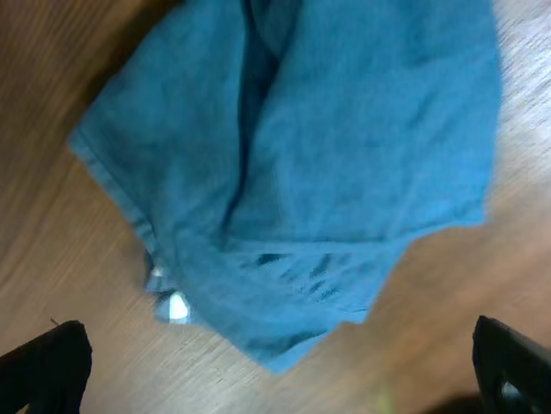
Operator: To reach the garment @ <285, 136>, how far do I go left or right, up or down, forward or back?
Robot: 6 millimeters right, 35 millimeters up, 71 millimeters forward
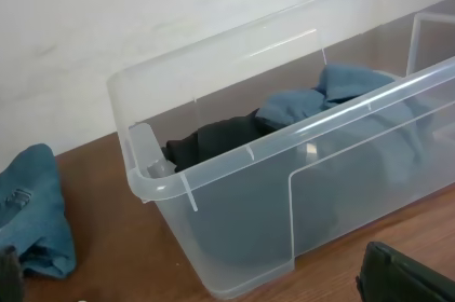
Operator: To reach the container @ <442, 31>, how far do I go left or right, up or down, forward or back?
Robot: 281 millimeters right, 8 millimeters up, 339 millimeters forward
